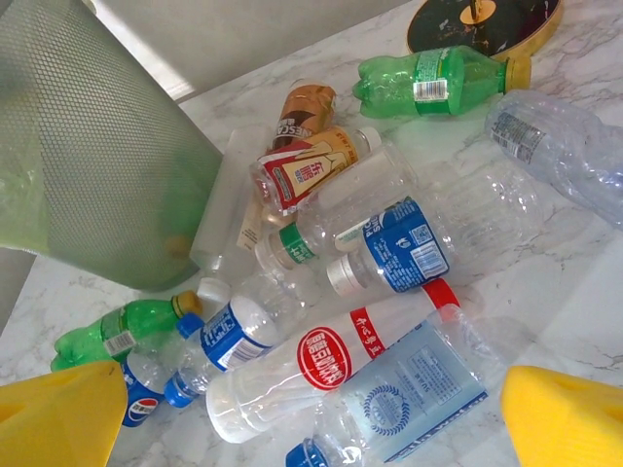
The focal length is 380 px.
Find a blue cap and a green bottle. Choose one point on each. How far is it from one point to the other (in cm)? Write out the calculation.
Blue cap: at (189, 323), depth ~ 38.1 cm
Green bottle: at (115, 333), depth ~ 39.1 cm
Difference in the image plane ~ 8.1 cm
Depth difference = 39.1 - 38.1 = 1.0 cm
Straight-line distance = sqrt(difference in the image plane**2 + depth difference**2) = sqrt(8.1**2 + 1.0**2) = 8.2 cm
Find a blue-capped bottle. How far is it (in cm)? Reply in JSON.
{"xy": [407, 396], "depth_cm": 23.2}
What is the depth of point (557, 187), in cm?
27.7
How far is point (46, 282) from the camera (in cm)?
62.2
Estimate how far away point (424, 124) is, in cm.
39.6
